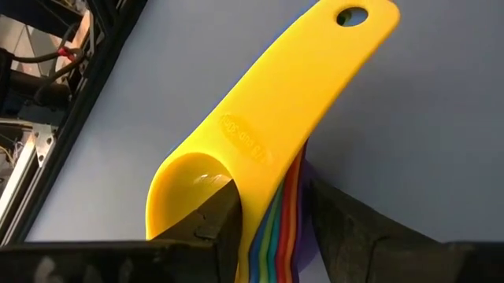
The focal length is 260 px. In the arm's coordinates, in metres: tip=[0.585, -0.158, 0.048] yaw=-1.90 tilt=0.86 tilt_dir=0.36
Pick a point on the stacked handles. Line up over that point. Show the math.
Stacked handles: at (283, 206)
Spot straight below the gripper: (277, 188)
Error right in the image ≈ 0.006 m
Error up in the image ≈ -0.008 m
Image right, in the arm's axes = (cos(yaw), sin(yaw)) = (cos(-1.90), sin(-1.90)) = (-0.323, -0.946)
Image up, in the arm's axes = (-sin(yaw), cos(yaw)) = (0.946, -0.323)
Move = error right × image right + error up × image up = 0.006 × (-0.323, -0.946) + (-0.008) × (0.946, -0.323) = (-0.010, -0.003) m
Target = tip + move = (0.585, -0.158) + (-0.010, -0.003) = (0.575, -0.161) m
Distance to move = √((-0.010)² + (-0.003)²) = 0.010 m
Lined up before the move (within 0.02 m)? 0.010 < 0.02, so yes
